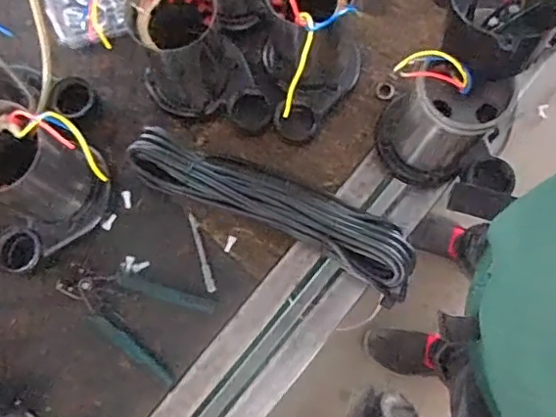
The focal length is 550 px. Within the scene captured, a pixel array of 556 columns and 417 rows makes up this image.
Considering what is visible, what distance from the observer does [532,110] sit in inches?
59.00

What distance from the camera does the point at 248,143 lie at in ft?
2.275

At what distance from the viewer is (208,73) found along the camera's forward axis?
0.663 m

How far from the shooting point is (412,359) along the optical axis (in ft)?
4.430

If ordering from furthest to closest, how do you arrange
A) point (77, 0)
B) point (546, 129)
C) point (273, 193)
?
1. point (546, 129)
2. point (77, 0)
3. point (273, 193)

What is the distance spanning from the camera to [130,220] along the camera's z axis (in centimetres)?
67.6

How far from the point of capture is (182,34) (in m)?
0.662

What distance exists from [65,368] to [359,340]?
0.854 m

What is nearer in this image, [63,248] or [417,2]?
[63,248]

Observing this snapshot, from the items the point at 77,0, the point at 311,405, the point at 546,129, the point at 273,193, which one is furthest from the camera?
the point at 546,129

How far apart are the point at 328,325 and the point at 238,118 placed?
0.273 m

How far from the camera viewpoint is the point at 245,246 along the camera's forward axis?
0.666 m

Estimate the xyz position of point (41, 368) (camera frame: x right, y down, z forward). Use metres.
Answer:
(-0.273, 0.185, 0.634)

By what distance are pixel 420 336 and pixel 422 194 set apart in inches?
31.45

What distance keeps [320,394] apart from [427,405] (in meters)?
0.254

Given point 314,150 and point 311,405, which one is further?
point 311,405

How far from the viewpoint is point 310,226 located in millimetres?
622

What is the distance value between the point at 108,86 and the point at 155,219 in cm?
19.2

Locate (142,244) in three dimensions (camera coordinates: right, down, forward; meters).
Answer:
(-0.165, 0.043, 0.667)

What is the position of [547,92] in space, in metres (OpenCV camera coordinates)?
(0.719, -0.309, 1.465)

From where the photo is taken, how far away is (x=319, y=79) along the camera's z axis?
66.9 centimetres

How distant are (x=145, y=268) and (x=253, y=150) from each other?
0.196m
